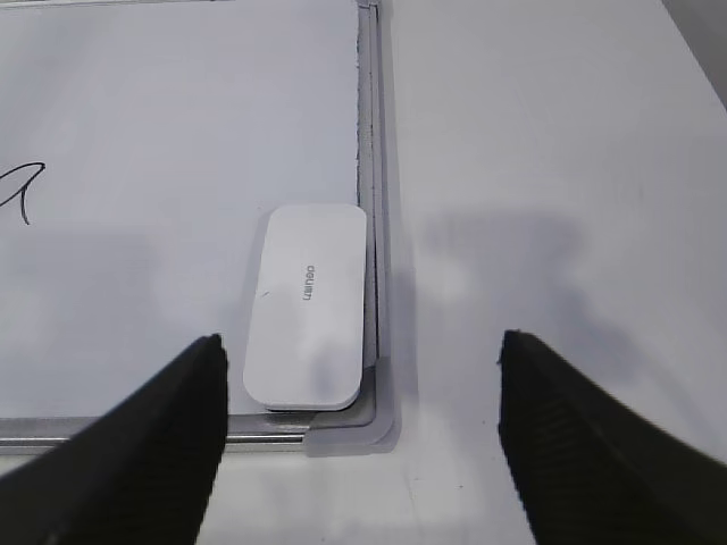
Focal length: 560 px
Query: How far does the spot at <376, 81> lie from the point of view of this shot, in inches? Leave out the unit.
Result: 18.4
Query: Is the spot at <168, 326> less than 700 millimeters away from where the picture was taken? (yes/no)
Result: yes
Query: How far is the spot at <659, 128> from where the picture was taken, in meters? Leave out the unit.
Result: 0.431
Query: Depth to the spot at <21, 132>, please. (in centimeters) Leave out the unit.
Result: 44.0
